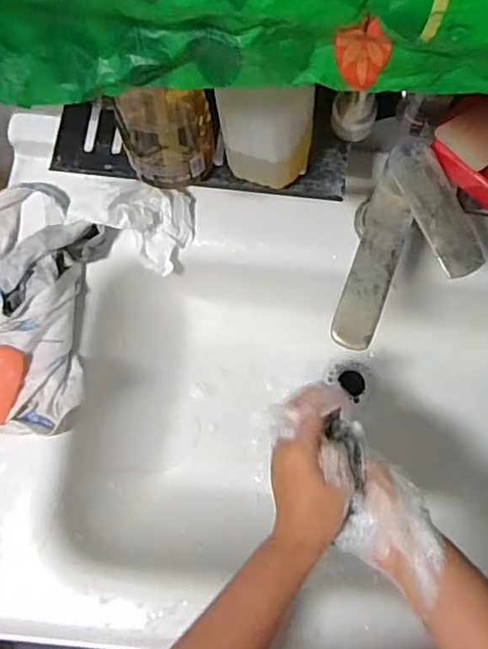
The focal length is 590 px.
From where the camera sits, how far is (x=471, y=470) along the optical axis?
704mm

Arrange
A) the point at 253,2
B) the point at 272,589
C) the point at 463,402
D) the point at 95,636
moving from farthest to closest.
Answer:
the point at 463,402
the point at 95,636
the point at 272,589
the point at 253,2

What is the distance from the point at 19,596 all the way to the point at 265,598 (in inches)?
9.94

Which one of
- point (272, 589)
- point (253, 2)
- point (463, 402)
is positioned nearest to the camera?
point (253, 2)

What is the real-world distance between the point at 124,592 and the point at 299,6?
1.749ft

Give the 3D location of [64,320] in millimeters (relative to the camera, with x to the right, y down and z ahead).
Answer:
(-172, -7, 598)

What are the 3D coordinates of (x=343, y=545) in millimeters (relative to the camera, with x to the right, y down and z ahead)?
(86, 182, 503)

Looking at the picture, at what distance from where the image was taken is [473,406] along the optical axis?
711mm

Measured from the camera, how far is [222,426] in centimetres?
74.3

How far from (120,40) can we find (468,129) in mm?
313

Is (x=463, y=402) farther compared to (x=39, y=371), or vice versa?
(x=463, y=402)

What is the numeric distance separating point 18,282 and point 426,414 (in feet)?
1.61

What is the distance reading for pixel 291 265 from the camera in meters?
0.71

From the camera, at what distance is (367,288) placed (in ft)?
1.57

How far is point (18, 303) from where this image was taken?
1.958 ft

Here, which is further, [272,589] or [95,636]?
[95,636]

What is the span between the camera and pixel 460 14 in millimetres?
202

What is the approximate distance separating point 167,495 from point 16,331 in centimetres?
24.4

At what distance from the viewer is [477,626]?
1.380 ft

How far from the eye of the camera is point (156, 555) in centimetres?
61.5

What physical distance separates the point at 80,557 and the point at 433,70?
52.5cm

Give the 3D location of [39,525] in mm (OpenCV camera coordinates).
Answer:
(-187, 185, 587)
